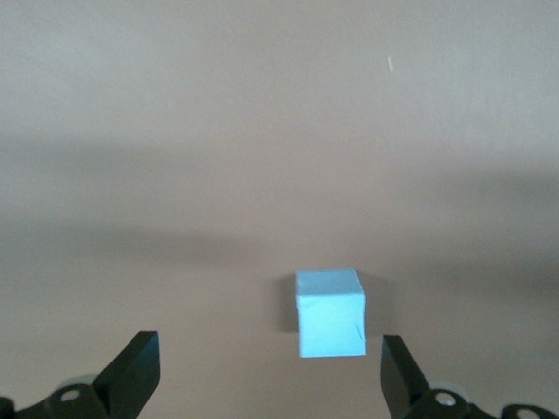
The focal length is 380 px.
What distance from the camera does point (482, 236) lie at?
349 mm

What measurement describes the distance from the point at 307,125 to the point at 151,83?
0.140 meters

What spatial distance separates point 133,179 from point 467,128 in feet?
1.003

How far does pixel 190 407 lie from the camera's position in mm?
408

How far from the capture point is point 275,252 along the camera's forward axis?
36.3 cm

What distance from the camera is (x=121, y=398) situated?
122 mm

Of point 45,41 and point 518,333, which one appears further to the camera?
point 518,333

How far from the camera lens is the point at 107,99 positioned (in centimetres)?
33.7

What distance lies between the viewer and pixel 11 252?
0.375 meters

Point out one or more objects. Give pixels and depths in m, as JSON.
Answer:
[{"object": "blue block", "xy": [330, 312], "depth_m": 0.305}]

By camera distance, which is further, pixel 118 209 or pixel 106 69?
pixel 118 209

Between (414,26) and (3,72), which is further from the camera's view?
(3,72)

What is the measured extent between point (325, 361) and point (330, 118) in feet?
0.801

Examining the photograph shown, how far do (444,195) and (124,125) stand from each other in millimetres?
297

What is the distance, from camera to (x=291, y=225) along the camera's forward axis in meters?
0.356

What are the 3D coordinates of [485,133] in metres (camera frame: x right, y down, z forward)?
(0.184, -0.068, 0.328)

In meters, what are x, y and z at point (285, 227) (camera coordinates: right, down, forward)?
(0.006, 0.017, 0.357)

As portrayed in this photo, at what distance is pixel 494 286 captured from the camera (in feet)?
1.182
